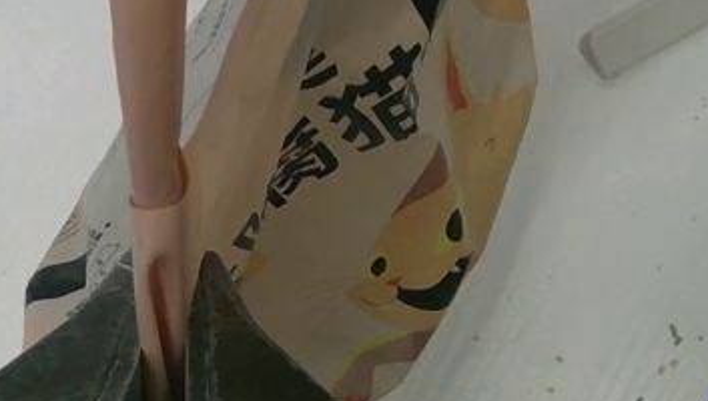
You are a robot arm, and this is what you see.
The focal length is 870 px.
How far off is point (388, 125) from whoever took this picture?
Looks like 0.220 m.
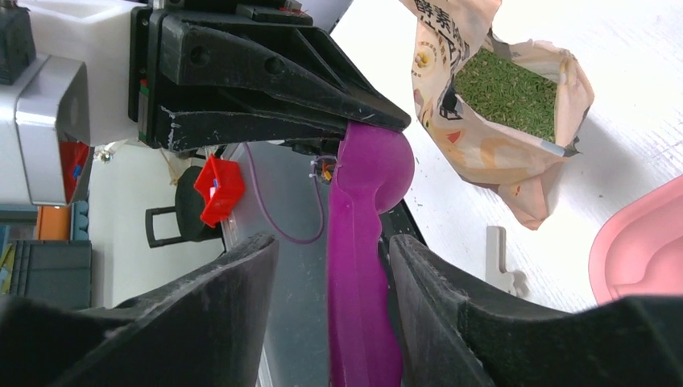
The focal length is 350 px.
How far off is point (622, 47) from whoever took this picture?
Looks like 0.355 m.
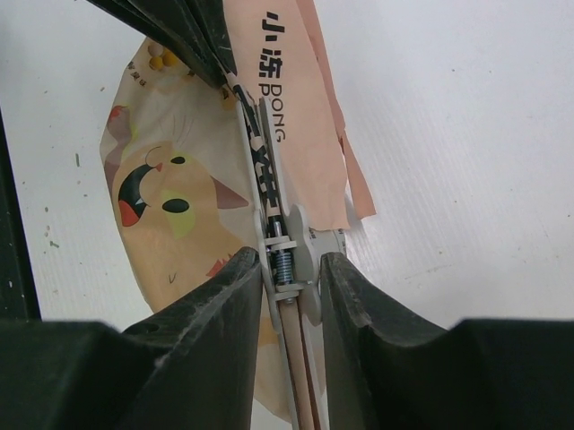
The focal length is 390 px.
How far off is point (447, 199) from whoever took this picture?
Looks like 0.296 m.
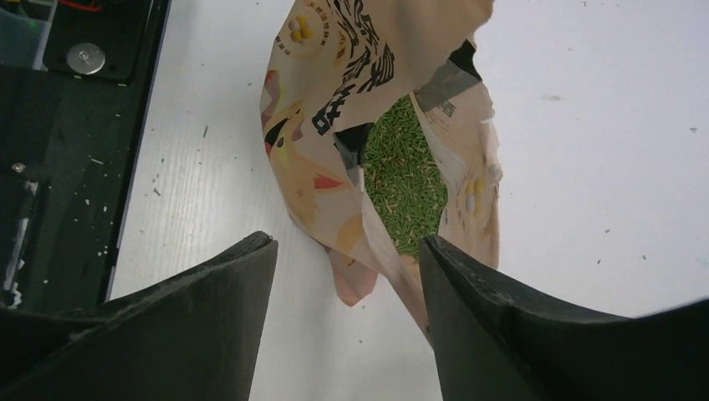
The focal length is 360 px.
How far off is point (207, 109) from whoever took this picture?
Looks like 0.336 m.
